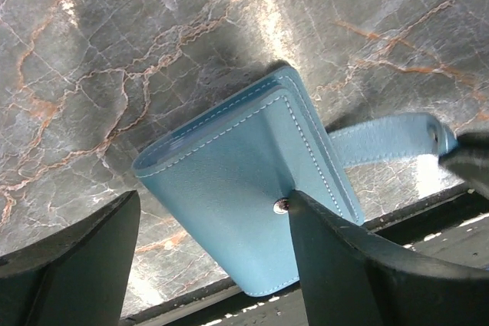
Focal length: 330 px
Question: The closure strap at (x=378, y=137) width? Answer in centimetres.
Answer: 2.0 cm.

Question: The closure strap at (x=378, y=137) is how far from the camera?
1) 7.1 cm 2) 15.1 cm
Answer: 2

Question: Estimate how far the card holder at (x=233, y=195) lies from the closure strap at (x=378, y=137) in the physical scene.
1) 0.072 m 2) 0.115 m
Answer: 1

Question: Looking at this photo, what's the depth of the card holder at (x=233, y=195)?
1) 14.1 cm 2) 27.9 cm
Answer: 1

